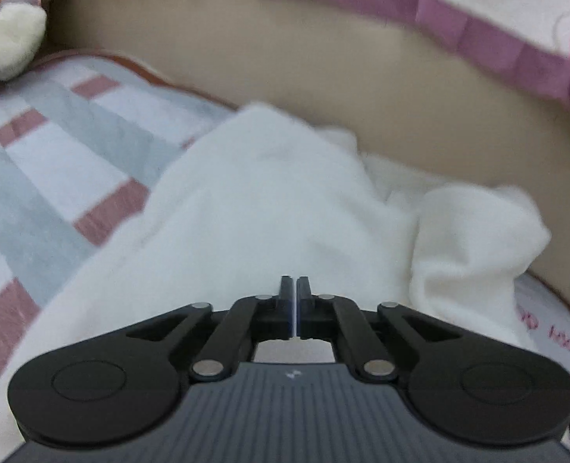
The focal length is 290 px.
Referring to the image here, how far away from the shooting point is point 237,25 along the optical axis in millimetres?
268

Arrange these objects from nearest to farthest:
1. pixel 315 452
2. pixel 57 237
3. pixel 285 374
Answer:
1. pixel 315 452
2. pixel 285 374
3. pixel 57 237

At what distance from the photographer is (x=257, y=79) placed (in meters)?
0.298

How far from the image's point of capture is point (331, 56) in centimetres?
24.6

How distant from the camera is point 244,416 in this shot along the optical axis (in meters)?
0.049

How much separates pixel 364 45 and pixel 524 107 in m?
0.161

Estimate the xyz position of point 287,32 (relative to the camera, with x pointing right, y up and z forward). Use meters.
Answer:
(0.001, 0.204, 0.250)

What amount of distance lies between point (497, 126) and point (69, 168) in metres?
0.420

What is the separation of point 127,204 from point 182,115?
16.7 centimetres

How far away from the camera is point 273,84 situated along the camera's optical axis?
0.294 m

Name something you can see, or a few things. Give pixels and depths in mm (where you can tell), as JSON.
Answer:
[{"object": "plush toy", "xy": [11, 41]}, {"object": "white garment", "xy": [249, 209]}, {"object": "beige headboard", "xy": [288, 64], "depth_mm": 272}]

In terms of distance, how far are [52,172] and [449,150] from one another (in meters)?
0.397

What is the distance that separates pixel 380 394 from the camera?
0.178 ft

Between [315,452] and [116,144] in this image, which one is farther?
[116,144]

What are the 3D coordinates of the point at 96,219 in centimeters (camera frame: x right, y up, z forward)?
(-15.9, 1.0, 20.8)

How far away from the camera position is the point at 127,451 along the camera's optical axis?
36 mm

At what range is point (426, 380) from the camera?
55 millimetres

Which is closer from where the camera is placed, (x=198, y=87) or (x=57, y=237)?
(x=57, y=237)
